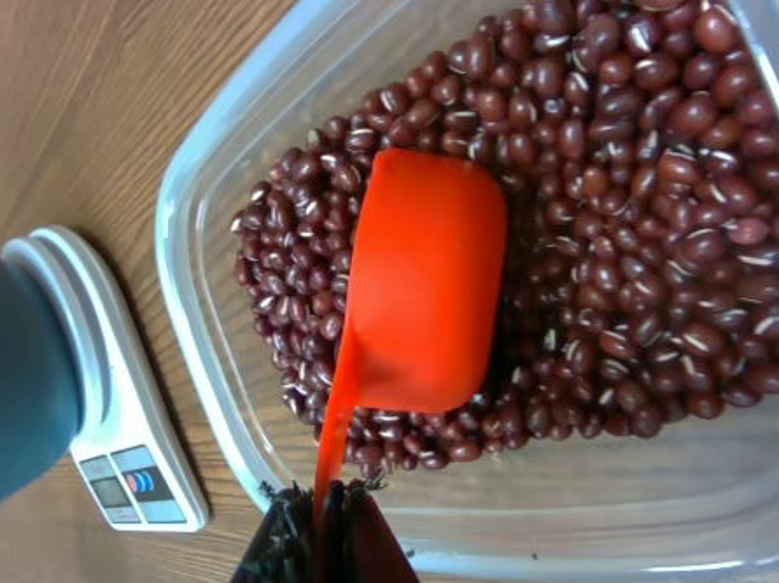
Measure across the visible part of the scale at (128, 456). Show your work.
Real size: about 21.2 cm
Edges: (39, 230), (159, 531)
Apparent size = sqrt((159 - 39)^2 + (531 - 230)^2) = 324 px
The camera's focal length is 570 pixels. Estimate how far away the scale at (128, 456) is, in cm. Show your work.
Distance = focal length * real size / apparent size = 570 * 21.2 / 324 = 37.3 cm
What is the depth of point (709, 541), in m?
0.15
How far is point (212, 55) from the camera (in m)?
0.24
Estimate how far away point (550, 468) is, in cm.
18.0
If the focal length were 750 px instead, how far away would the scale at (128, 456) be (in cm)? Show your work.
Distance = focal length * real size / apparent size = 750 * 21.2 / 324 = 49.1 cm
